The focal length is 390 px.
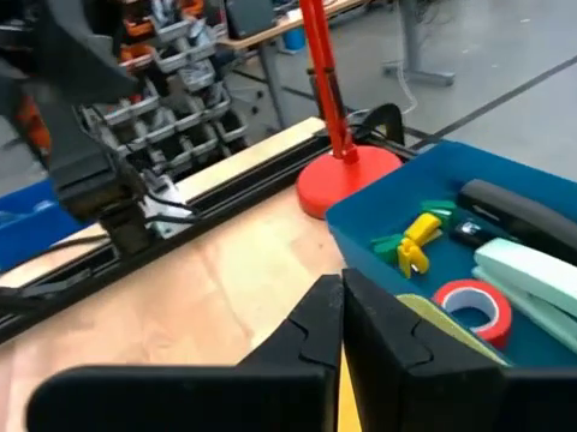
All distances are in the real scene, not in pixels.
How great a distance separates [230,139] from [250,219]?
176.2 cm

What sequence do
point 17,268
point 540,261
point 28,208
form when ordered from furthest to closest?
1. point 28,208
2. point 17,268
3. point 540,261

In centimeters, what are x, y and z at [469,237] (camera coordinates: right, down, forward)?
(18.2, 2.1, 38.3)

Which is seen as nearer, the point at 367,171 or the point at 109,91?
the point at 109,91

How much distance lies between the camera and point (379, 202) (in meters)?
0.42

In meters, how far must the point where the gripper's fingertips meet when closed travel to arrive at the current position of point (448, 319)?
0.18

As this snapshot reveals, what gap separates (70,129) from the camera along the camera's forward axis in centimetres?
44.7

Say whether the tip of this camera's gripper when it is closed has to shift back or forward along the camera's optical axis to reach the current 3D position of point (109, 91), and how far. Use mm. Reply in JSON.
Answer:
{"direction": "forward", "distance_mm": 78}

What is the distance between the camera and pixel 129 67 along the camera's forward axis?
187.4 cm

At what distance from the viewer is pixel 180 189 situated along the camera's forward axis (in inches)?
25.47

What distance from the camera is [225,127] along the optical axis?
7.385 feet

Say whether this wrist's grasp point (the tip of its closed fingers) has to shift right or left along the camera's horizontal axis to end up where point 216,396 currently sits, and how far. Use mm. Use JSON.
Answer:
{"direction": "left", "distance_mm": 21}

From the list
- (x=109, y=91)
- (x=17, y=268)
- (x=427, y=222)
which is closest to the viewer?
(x=109, y=91)

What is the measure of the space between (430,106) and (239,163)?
220.6 centimetres

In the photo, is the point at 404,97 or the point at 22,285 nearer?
the point at 22,285

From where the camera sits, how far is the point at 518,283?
0.30m

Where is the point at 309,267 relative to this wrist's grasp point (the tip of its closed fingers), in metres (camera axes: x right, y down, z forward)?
(0.010, 0.039, 0.328)

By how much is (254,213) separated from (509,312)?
1.148ft

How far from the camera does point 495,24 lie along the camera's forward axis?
3.46 metres

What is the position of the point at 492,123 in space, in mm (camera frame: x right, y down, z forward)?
(1157, -529, 2151)

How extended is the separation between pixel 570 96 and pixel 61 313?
263.4 cm

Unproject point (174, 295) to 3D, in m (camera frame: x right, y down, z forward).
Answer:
(-0.134, 0.094, 0.462)

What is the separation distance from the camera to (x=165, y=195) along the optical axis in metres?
0.62

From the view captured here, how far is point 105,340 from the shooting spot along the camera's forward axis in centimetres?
43.4

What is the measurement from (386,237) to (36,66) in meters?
0.34

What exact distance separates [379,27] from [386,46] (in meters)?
0.83
